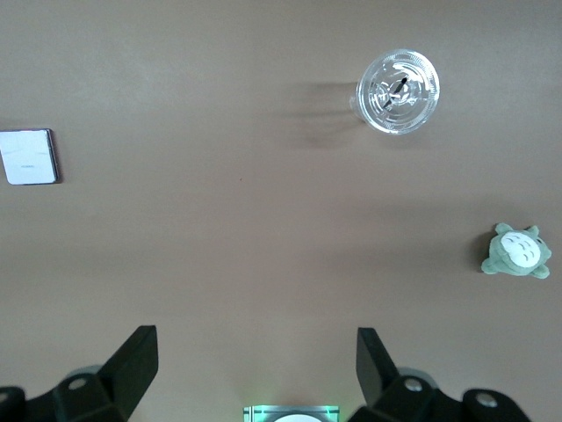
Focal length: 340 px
The phone at (x=28, y=157) is how far from the camera?
~537 mm

How far does the spot at (x=293, y=296) sit from the spot at (x=342, y=80)?
~385 mm

Depth of the spot at (x=189, y=252) minus depth of the spot at (x=188, y=14)?
~96 mm

